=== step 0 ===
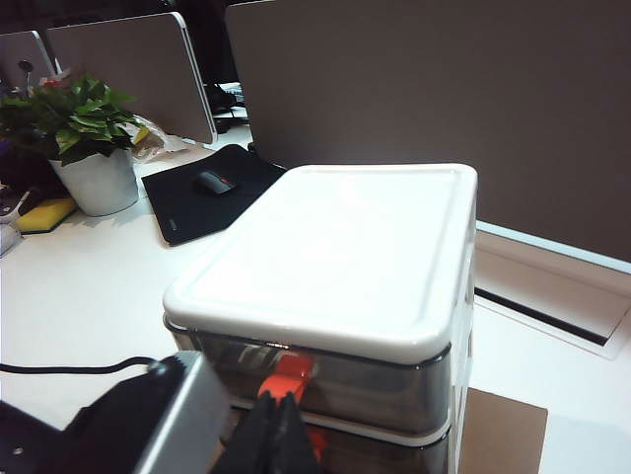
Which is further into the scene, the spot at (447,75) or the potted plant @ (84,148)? The potted plant @ (84,148).
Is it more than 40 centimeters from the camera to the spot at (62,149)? Yes.
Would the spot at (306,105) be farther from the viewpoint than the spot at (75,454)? Yes.
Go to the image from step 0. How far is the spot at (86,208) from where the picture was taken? 94.7 centimeters.
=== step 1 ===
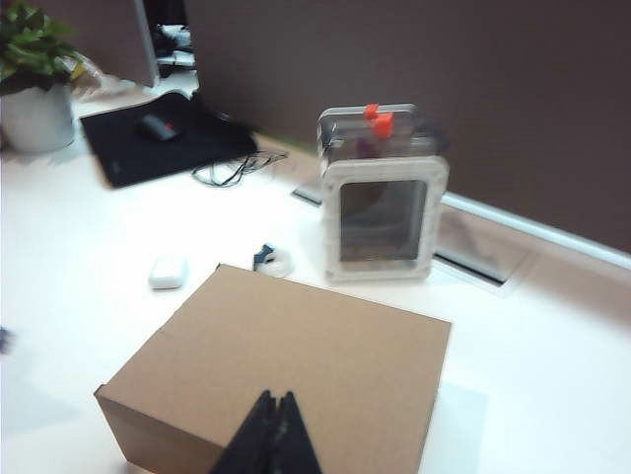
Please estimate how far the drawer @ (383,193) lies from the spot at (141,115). 76.0 centimeters.
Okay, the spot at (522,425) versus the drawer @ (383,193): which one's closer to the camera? The spot at (522,425).
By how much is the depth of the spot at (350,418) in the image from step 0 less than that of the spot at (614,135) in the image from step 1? 33.1 centimeters.
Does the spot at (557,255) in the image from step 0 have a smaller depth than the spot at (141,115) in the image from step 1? Yes.
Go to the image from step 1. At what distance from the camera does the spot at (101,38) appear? 125.2 centimeters.
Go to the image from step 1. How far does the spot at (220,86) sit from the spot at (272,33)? 22.6 centimeters.
